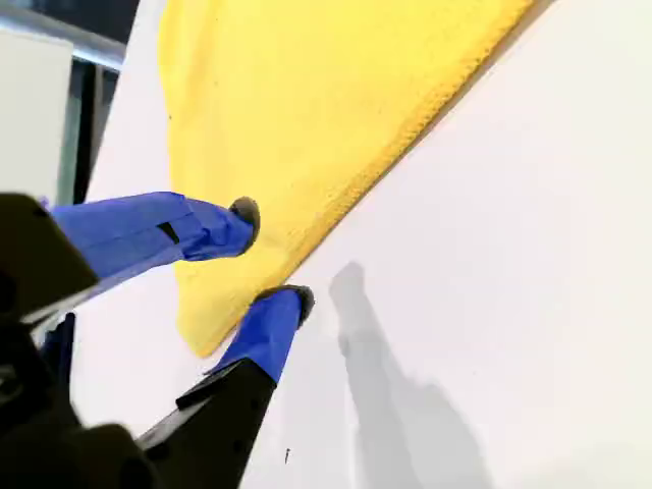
Q: From where the camera stands, is the towel at (307, 102) or the point at (222, 272) closer? Tell me briefly.
A: The towel at (307, 102), I think.
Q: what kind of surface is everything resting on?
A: a plain white tabletop
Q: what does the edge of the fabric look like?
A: it has a stitched hem running along it.
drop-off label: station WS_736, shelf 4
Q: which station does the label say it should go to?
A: it should go to station WS_736.
Q: Is the point at (555, 90) at a shallower depth than the point at (284, 108)?
A: Yes.
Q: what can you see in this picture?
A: there's a yellow cloth on a white table and a black gripper with blue tape on its fingers.
